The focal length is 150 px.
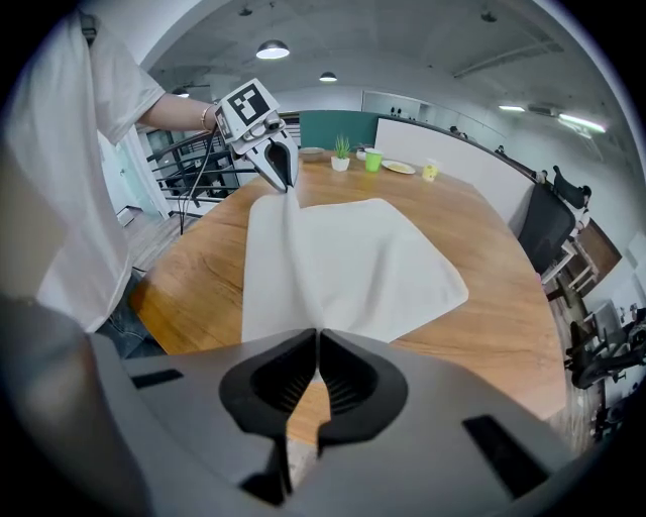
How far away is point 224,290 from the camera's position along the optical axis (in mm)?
215

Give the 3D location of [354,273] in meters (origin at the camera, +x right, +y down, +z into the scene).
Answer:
(0.052, 0.028, 0.232)

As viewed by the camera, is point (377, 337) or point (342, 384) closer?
point (342, 384)

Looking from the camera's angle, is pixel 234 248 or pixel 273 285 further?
pixel 234 248

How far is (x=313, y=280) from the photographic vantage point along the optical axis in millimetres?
220

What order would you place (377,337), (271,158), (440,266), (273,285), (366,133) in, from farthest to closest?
(366,133) → (271,158) → (440,266) → (273,285) → (377,337)

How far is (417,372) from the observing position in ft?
0.16

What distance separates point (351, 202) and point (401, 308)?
27.9 cm

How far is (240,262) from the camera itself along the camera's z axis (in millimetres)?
253

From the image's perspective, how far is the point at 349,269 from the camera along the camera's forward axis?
237 millimetres

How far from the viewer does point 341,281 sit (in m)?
0.22

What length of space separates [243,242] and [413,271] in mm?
320

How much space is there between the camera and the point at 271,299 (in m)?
0.19

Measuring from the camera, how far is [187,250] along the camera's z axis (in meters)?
0.27

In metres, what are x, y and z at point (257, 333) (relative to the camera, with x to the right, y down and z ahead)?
(-0.077, 0.095, 0.164)

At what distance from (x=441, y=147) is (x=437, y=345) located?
90.6cm

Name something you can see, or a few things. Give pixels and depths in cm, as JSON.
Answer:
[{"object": "cloth", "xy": [343, 263], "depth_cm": 24.5}]

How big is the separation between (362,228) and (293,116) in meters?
0.97
